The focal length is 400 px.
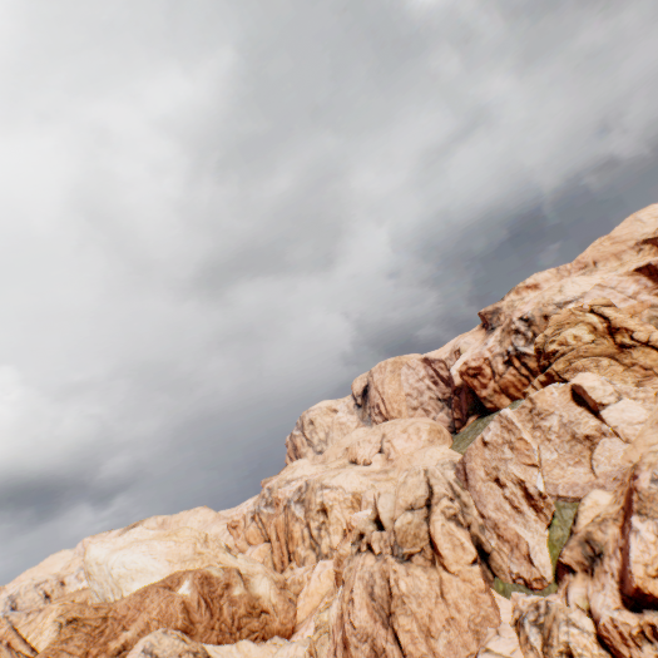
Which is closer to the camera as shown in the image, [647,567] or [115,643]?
[647,567]

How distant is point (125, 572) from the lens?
5173 centimetres

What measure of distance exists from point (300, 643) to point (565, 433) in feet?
90.4

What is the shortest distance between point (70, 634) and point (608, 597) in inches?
1870

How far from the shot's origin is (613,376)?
78.2 ft

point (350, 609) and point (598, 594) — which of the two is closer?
point (598, 594)

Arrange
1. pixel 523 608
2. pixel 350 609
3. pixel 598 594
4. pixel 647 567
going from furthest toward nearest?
pixel 350 609
pixel 523 608
pixel 598 594
pixel 647 567

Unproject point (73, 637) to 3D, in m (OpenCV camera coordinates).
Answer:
(-23.81, 28.89, 40.63)

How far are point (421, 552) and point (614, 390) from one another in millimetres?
14429

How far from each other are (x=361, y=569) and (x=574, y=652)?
469 inches

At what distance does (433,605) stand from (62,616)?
6570 centimetres

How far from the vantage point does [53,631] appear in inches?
2326

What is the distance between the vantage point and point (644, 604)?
1415 cm

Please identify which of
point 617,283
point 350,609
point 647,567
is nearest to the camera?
point 647,567

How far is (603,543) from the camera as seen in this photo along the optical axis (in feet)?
57.1

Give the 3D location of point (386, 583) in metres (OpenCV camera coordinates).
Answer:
(3.46, 14.75, 23.80)

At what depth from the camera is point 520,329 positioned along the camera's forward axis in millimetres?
74100

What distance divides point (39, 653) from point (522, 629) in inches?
1755

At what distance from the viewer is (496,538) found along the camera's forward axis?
22413 millimetres

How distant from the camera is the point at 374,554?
83.7ft

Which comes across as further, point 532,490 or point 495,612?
point 532,490

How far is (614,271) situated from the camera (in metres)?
70.3

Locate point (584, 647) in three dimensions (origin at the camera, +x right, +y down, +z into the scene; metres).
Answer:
(9.96, 12.31, 15.47)
